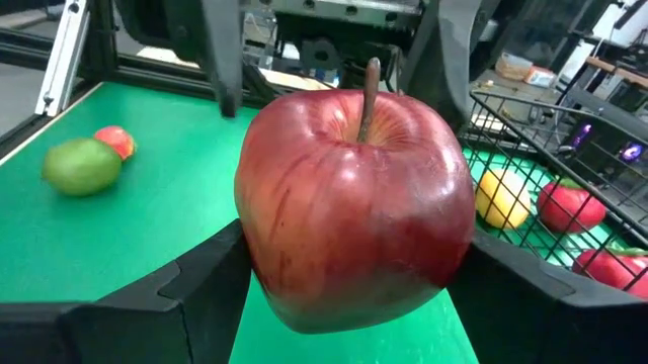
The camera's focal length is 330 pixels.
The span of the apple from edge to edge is 5.8cm.
